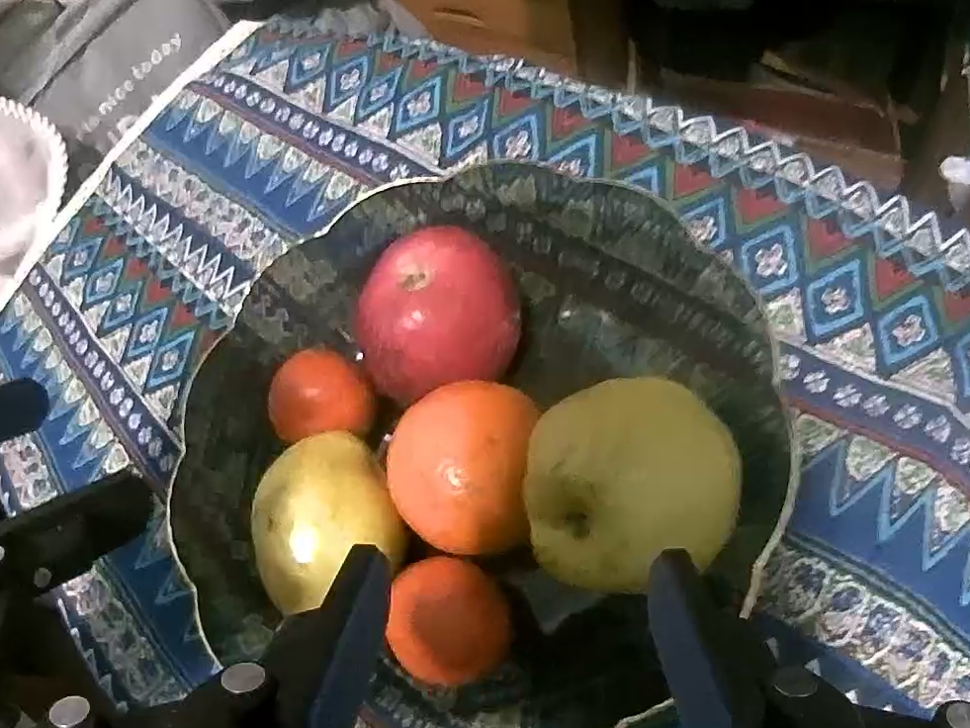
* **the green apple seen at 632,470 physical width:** 6cm
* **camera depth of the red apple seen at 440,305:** 23cm
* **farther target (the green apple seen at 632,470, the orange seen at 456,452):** the orange
